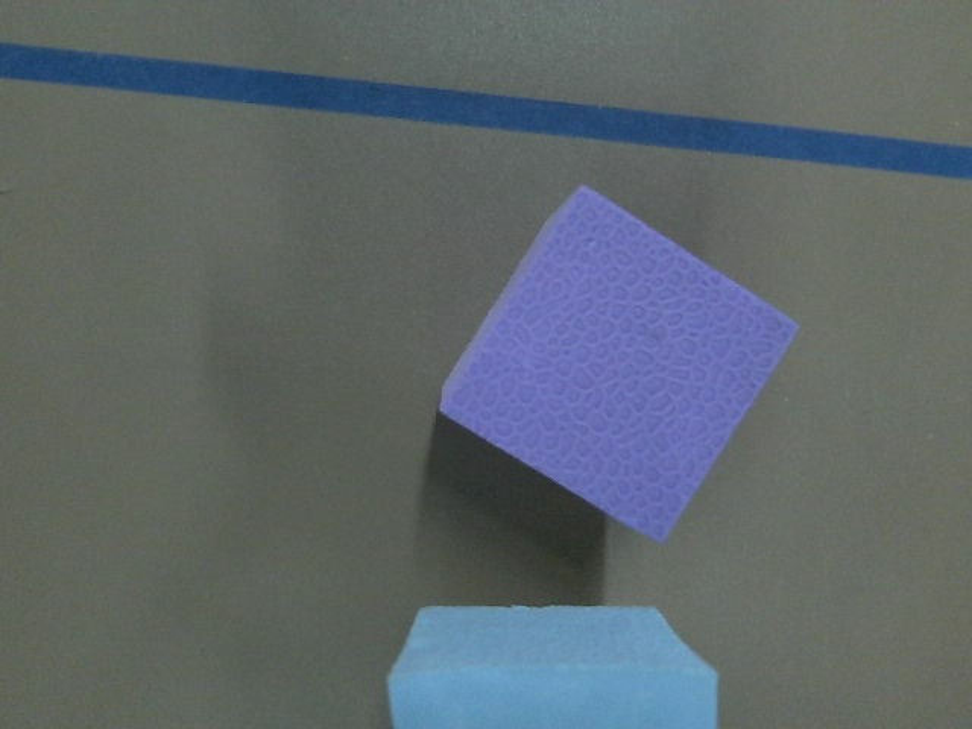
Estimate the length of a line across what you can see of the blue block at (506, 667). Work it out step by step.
Real size ~ 5.7 cm
Opposite edges: (392, 667), (711, 667)
Apparent size = 711 - 392 = 319 px
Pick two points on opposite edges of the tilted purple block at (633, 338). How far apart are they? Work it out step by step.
Real size ~ 6.0 cm
Opposite edges: (545, 475), (688, 253)
Apparent size = sqrt((688 - 545)**2 + (475 - 253)**2) = 264 px
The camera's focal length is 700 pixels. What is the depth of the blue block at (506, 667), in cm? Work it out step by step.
Depth = focal length * real size / apparent size = 700 * 5.7 / 319 = 12.5 cm
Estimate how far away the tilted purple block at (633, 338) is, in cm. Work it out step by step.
Depth = focal length * real size / apparent size = 700 * 6.0 / 264 = 15.9 cm
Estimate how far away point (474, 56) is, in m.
0.21
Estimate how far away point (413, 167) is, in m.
0.21
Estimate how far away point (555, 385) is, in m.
0.16
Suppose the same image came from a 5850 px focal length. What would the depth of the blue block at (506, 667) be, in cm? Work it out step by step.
Depth = focal length * real size / apparent size = 5850 * 5.7 / 319 = 104.5 cm
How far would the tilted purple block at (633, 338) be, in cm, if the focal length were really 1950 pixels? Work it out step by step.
Depth = focal length * real size / apparent size = 1950 * 6.0 / 264 = 44.3 cm
